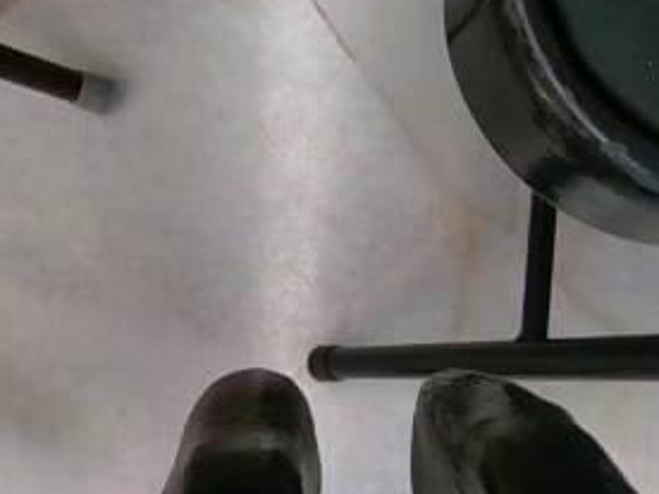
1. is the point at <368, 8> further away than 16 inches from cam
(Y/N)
Y
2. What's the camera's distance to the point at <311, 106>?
0.674 meters
